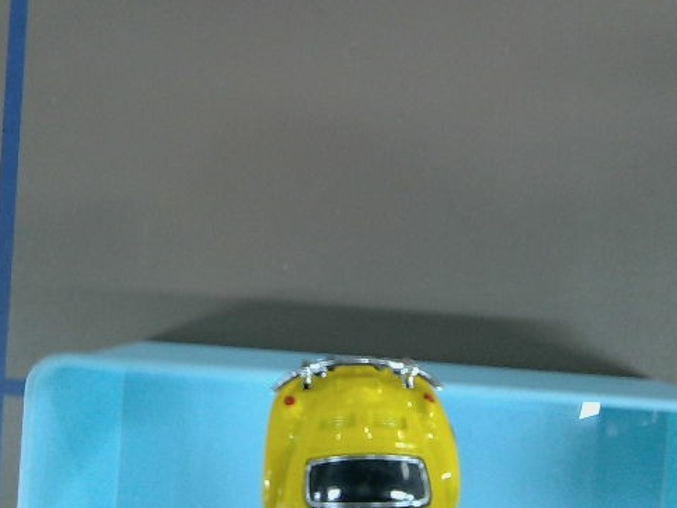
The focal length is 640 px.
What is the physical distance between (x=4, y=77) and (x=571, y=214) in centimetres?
32.6

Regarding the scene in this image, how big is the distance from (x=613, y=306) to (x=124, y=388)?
0.27 meters

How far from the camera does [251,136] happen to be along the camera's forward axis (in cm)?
35.6

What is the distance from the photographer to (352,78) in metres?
0.36

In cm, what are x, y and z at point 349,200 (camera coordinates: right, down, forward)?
(0.6, -3.0, 35.9)

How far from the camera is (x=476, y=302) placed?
0.36 metres

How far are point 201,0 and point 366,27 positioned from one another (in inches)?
3.66

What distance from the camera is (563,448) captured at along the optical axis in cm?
36.2

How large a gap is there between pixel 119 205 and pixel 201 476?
15.8 centimetres

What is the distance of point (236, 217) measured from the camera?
357 millimetres

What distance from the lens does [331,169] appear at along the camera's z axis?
35.8 centimetres

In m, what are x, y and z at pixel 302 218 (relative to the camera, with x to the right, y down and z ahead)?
(-0.020, -0.020, 0.358)

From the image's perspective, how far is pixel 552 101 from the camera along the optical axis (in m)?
0.36

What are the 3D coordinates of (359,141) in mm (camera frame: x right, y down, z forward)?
(11, -63, 358)

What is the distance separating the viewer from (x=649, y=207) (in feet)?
1.20

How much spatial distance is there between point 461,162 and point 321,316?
0.378 feet

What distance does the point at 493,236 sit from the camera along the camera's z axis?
1.187 ft

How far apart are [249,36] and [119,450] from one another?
24.1cm
